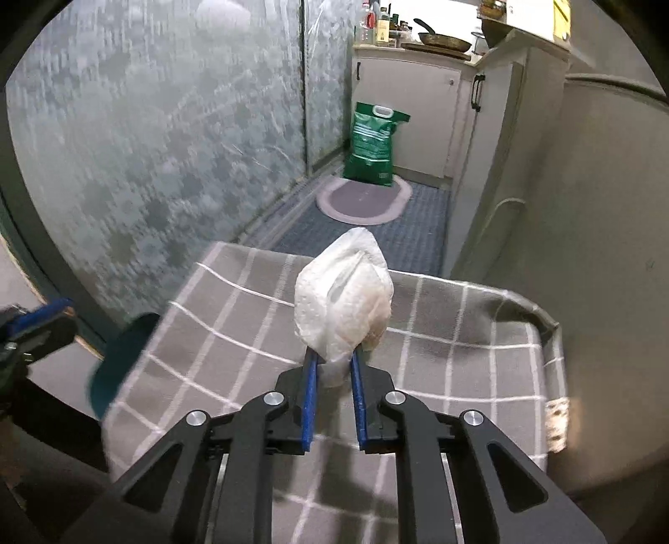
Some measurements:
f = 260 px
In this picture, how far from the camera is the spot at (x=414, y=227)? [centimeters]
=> 101 cm
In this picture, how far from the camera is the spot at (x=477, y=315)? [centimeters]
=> 15 cm
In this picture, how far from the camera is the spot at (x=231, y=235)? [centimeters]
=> 72 cm
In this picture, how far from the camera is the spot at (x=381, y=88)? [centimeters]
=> 98 cm
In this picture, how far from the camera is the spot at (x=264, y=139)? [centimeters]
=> 69 cm
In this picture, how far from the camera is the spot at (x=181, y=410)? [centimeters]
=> 13 cm
